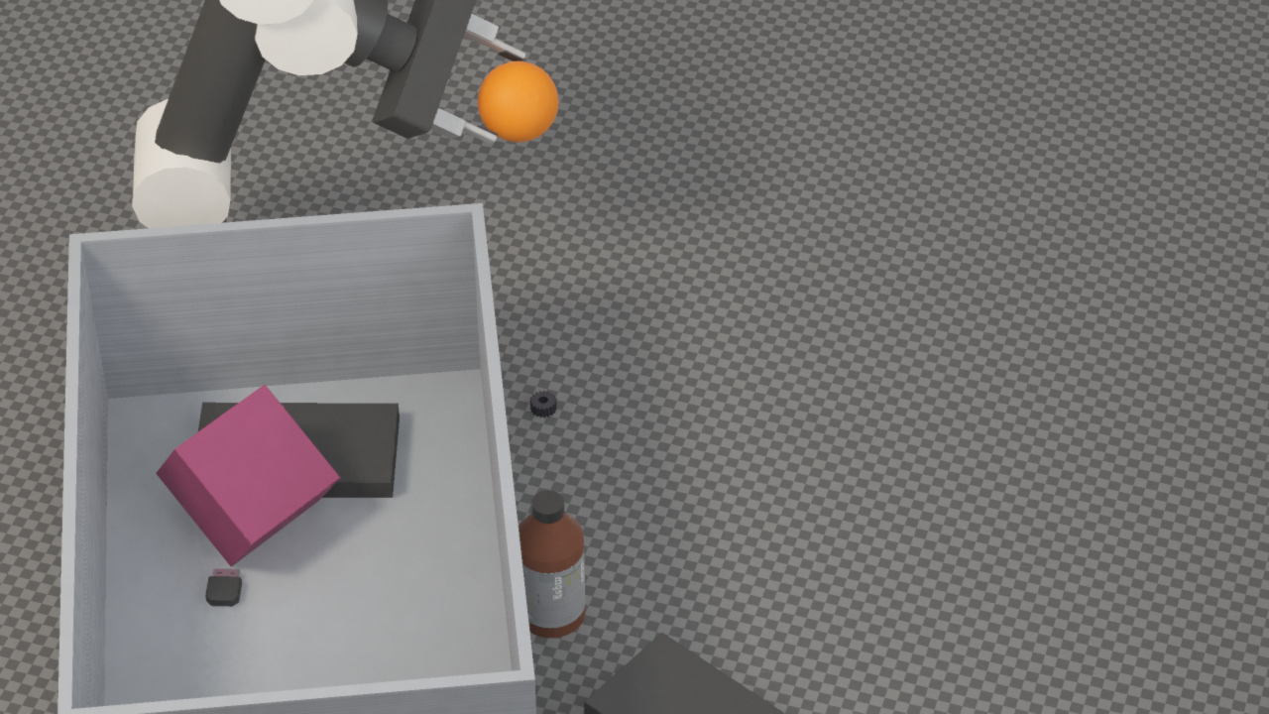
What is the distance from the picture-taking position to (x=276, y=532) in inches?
122.76

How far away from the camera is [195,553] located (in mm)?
3116

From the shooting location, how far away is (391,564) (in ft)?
10.186

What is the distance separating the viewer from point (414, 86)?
3.130 metres

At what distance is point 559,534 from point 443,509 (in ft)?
0.742

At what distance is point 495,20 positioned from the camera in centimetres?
369.2

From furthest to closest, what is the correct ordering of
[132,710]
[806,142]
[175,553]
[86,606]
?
[806,142], [175,553], [86,606], [132,710]

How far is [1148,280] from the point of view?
3384mm

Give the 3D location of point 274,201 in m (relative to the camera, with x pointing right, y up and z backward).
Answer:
(-0.388, 0.167, -3.476)

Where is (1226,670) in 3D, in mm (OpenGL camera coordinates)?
(553, -293, -3011)

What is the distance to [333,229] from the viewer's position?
10.285 ft

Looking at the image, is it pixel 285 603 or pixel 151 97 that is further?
pixel 151 97

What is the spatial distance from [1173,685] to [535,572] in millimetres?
601

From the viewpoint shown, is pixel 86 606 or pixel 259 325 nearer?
pixel 86 606

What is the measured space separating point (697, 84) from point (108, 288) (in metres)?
0.777

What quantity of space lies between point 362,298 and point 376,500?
20.3cm

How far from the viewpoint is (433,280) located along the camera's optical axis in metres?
3.197
